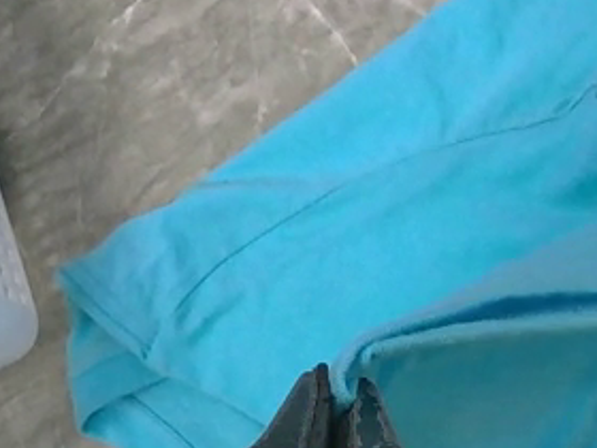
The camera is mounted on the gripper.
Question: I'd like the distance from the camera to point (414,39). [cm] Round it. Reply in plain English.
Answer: In this image, the depth of point (414,39) is roughly 34 centimeters.

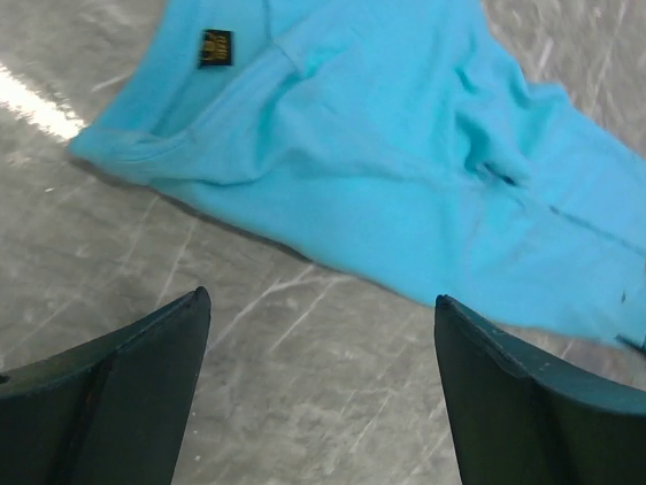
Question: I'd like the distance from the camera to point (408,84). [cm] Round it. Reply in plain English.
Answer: In this image, the depth of point (408,84) is roughly 30 centimeters.

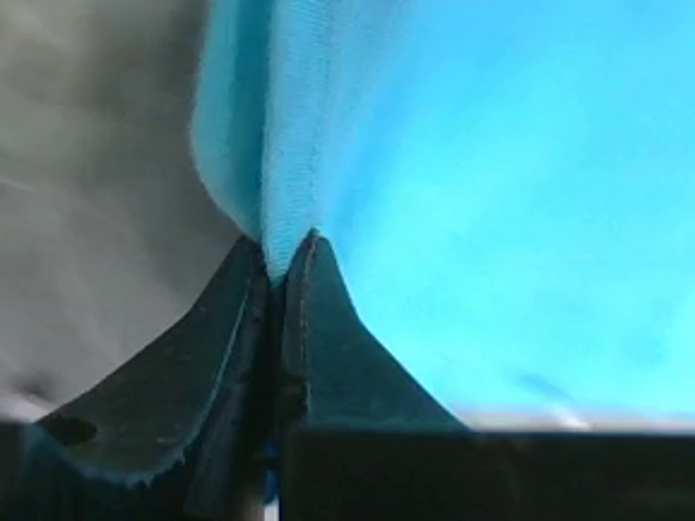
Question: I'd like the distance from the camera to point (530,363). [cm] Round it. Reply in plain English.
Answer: In this image, the depth of point (530,363) is roughly 21 centimeters.

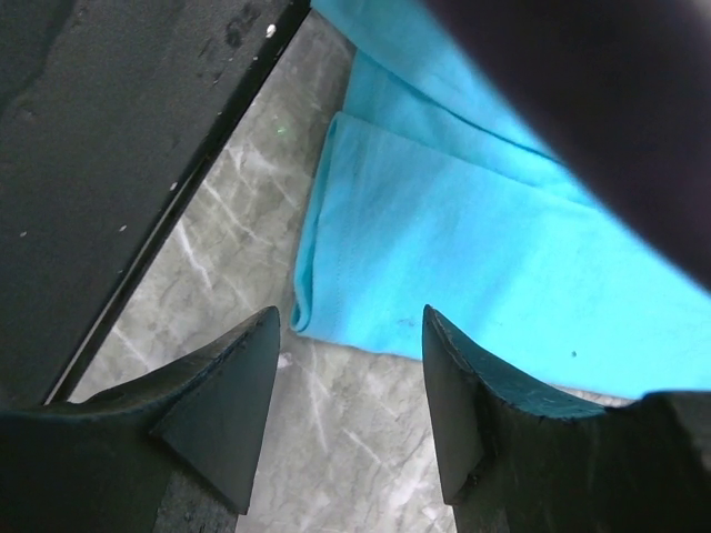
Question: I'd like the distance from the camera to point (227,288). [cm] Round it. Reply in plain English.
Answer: In this image, the depth of point (227,288) is roughly 20 centimeters.

